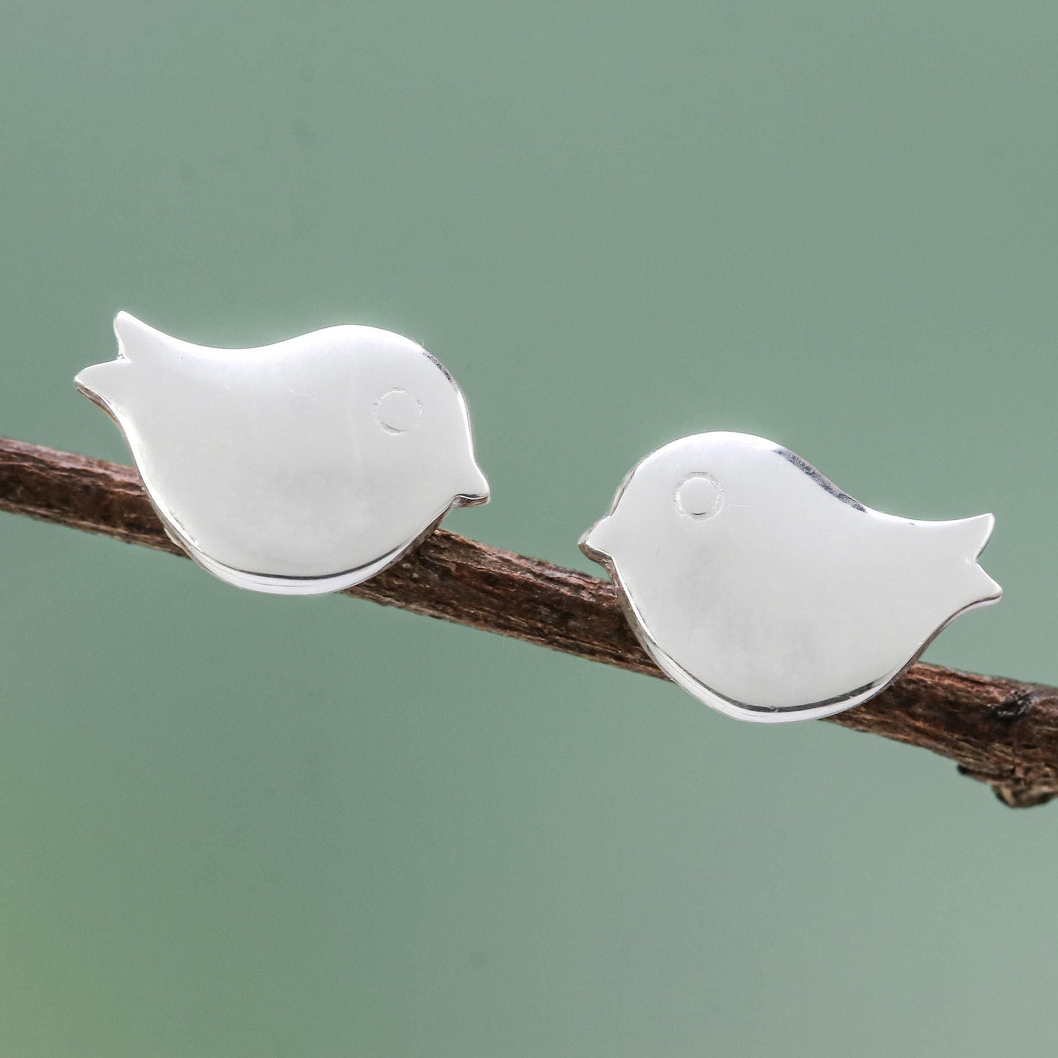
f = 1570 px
**Question:** how long the bird-shaped earring at (777, 579) in real life
Use m. Just the number.
**Answer:** 0.013

**Question:** How far from the camera would you say the bird-shaped earring at (777, 579) is (m)? Just the number.
**Answer:** 0.049

